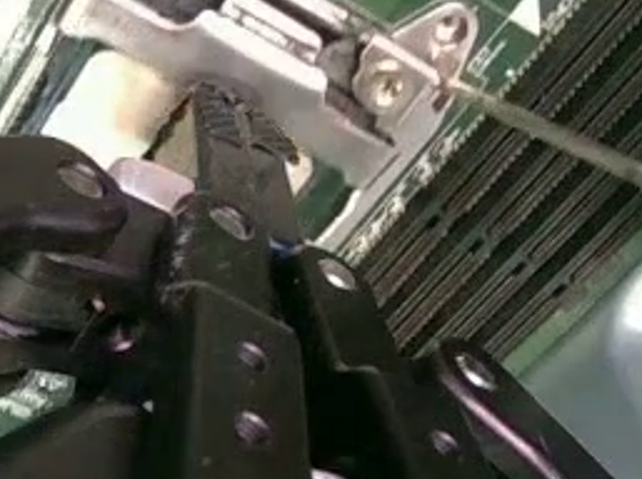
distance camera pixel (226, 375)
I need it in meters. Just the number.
0.087
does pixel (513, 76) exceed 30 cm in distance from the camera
no
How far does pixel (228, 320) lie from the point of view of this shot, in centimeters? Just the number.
9.6
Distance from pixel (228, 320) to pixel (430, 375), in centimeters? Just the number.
3.4
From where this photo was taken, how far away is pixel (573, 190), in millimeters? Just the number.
186
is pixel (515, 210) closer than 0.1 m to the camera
no
